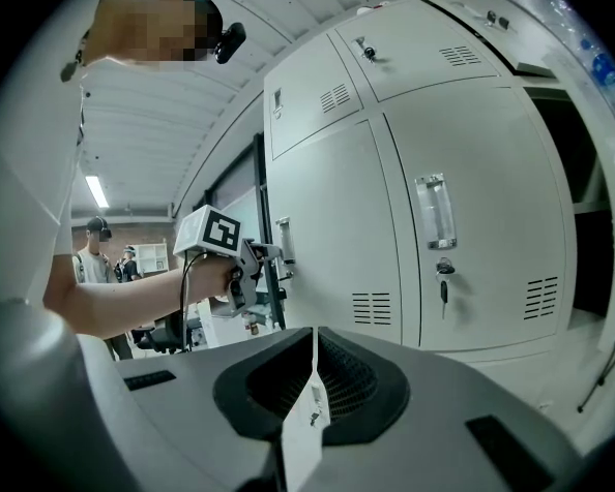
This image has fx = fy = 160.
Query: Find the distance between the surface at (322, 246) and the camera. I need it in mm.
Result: 310 mm from the camera.
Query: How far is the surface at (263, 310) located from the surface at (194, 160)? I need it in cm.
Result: They're about 261.7 cm apart.
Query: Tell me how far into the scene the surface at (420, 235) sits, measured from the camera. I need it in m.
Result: 0.199 m or so.
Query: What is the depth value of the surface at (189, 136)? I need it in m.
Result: I'd say 1.603 m.
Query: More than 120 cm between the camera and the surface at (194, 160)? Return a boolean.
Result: True
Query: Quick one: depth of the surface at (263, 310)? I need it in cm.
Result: 213.4 cm, roughly.
